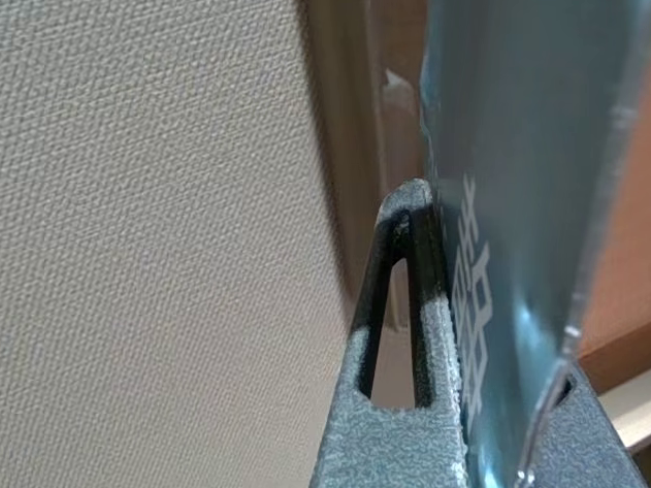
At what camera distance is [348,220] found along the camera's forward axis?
178 millimetres

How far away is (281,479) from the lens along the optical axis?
0.229 metres

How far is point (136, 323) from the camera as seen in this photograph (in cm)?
16.8

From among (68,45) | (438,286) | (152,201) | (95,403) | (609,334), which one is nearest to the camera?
(438,286)

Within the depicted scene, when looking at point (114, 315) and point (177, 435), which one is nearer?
point (114, 315)

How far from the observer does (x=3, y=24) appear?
0.394ft

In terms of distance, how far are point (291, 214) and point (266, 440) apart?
0.271 ft

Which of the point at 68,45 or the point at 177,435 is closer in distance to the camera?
the point at 68,45

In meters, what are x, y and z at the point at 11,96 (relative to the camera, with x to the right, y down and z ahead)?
(-0.057, -0.027, 0.127)

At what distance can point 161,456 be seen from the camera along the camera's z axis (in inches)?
7.75

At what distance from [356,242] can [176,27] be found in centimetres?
7.7

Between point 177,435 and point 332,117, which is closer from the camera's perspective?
point 332,117

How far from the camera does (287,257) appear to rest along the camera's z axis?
0.582 ft

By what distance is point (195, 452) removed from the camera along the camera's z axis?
0.663 feet

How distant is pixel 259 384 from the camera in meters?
0.199

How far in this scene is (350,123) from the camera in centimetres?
15.8

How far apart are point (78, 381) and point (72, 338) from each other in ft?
0.044

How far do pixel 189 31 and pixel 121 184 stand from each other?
3.6 centimetres

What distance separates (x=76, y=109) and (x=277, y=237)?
2.30 inches

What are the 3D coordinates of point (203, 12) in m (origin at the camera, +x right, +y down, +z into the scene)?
(-0.024, -0.046, 0.134)

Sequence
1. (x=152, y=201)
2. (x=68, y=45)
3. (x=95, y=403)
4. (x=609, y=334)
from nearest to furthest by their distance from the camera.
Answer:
(x=68, y=45), (x=152, y=201), (x=95, y=403), (x=609, y=334)

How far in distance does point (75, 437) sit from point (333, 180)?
0.309ft

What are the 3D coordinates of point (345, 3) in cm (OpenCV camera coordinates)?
(0.4, -5.1, 14.0)
